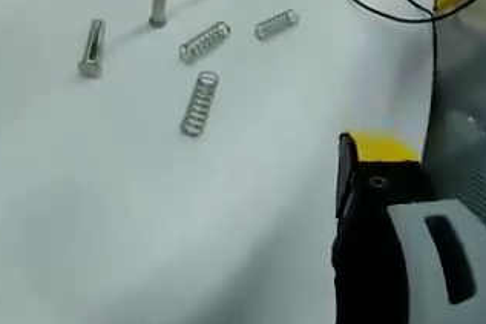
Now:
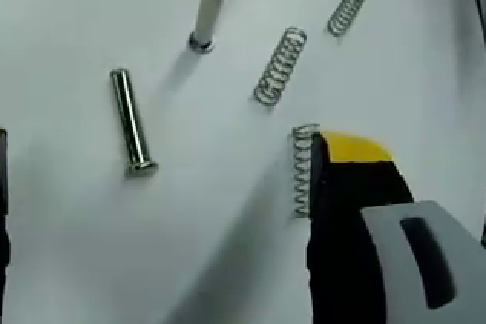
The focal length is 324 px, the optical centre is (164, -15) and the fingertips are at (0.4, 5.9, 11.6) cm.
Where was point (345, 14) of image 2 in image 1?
[272, 26]
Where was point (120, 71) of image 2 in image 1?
[98, 20]
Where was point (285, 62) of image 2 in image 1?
[207, 43]
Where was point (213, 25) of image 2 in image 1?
[162, 5]
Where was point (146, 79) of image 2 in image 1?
[113, 32]
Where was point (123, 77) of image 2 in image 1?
[99, 24]
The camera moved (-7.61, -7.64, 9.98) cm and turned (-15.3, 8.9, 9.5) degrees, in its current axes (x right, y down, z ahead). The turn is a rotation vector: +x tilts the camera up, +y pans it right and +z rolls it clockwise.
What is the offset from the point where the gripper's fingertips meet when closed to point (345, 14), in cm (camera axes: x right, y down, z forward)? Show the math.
In image 1: (272, 26)
Lens distortion: too large to triangulate
Depth by eye ≈ 20.7 cm
Right of the camera ≈ 13.1 cm
Down from the camera ≈ 2.1 cm
From the fingertips = (right, down, depth) − fingertips = (13.1, 2.1, 20.7) − (0.4, 5.9, 11.6) = (12.7, -3.8, 9.1) cm
Would the fingertips close on that exact spot? no
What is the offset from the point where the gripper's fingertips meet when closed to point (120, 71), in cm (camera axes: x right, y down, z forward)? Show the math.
In image 1: (98, 20)
Lens distortion: small
Without the rotation = (98, 20) rotated by (15.3, -8.9, -9.5) degrees = (43, -52)
Parallax in y = -52 − 71 = -123 px
Pixels from centre = -52 − (-15) = -37 px
Depth = (focal length × move down − pixels from centre × move ahead) / parallax = (324 × (-7.64) − (-37) × 9.98) / (-123) = (-2475.36 − (-369.26)) / (-123) = -2106.1 / (-123) = 17.1 cm
Right of the camera = (x − centre x) × depth / focal length = (120 − 164) × 17.1 / 324 = -2.3 cm
Down from the camera = (y − centre y) × depth / focal length = (71 − (-15)) × 17.1 / 324 = 4.5 cm
From the fingertips = (right, down, depth) − fingertips = (-2.3, 4.5, 17.1) − (0.4, 5.9, 11.6) = (-2.7, -1.4, 5.5) cm
Would the fingertips close on that exact spot? no
